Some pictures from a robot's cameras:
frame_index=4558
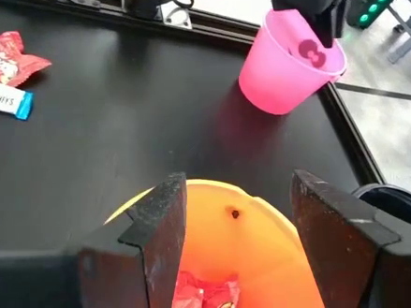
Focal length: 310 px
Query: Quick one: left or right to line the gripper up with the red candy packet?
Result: Left
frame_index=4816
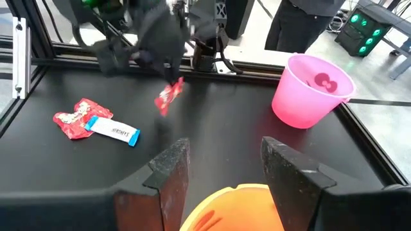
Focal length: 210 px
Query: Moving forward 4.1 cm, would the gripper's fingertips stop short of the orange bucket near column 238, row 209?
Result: Yep
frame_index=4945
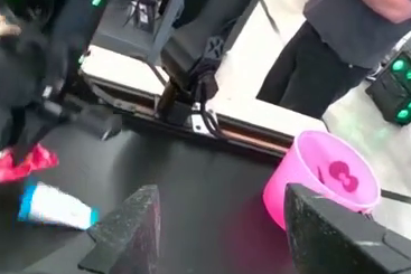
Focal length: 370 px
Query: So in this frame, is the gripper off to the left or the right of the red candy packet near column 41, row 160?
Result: Right
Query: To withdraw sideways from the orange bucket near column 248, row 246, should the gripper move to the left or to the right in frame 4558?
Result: Left
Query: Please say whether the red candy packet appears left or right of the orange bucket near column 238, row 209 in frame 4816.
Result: Left
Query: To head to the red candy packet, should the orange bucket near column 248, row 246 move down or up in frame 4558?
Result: Up
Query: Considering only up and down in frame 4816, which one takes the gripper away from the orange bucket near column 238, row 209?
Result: Up
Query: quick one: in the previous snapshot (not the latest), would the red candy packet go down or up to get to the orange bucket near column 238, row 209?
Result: Down
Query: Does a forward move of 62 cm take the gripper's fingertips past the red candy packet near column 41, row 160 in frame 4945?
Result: Yep
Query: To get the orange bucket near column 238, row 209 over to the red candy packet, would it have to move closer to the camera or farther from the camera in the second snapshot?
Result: Farther
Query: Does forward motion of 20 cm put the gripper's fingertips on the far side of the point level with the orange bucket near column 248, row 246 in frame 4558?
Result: Yep
